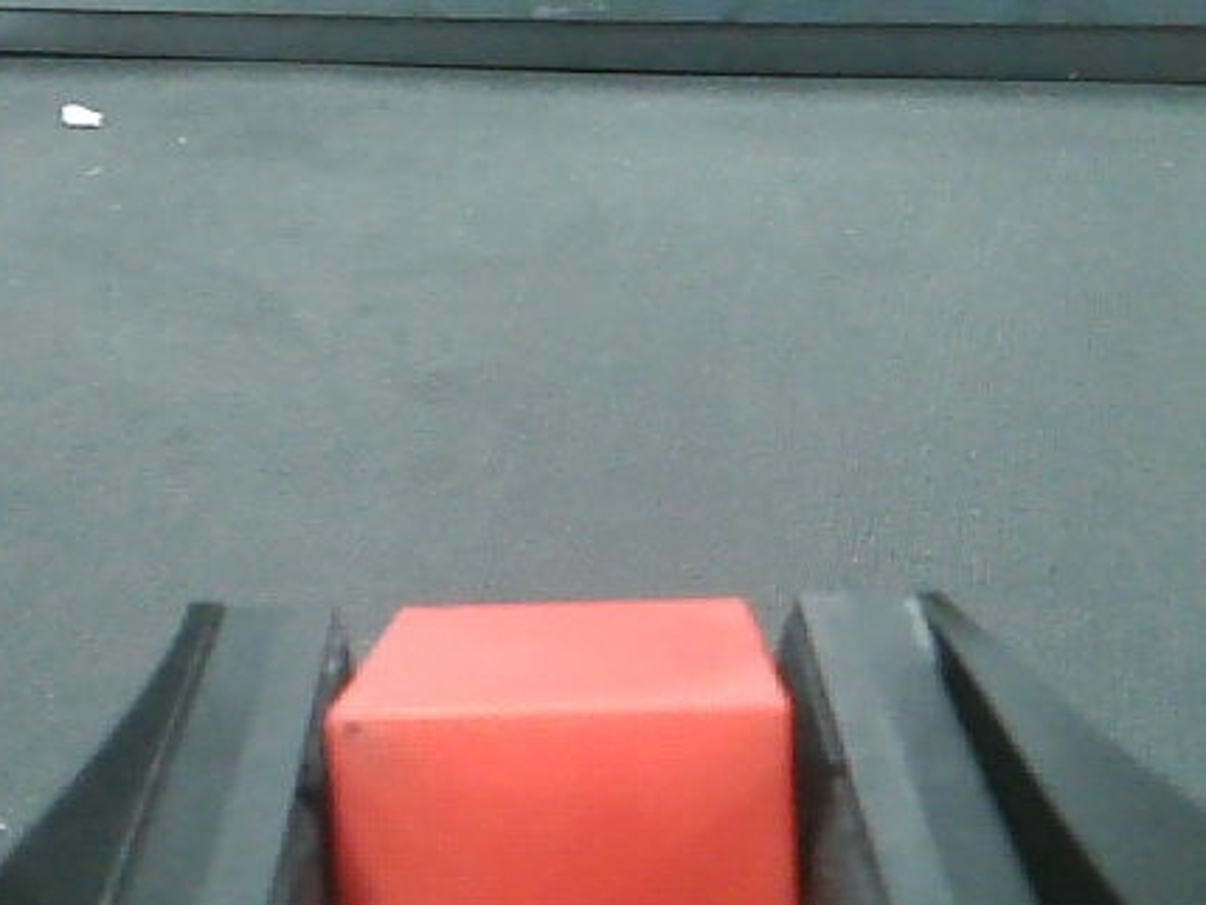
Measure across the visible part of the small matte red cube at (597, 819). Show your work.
Physical size ~ 3.2 cm
Endpoints: (332, 826), (796, 814)
Apparent size = sqrt((796 - 332)**2 + (826 - 814)**2) = 464 px
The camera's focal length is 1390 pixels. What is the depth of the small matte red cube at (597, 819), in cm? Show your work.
Distance = focal length * physical size / apparent size = 1390 * 3.2 / 464 = 9.6 cm
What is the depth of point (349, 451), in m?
0.628
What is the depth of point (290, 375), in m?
0.694
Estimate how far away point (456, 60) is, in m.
1.080
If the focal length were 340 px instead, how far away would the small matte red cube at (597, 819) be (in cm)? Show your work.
Distance = focal length * physical size / apparent size = 340 * 3.2 / 464 = 2.3 cm
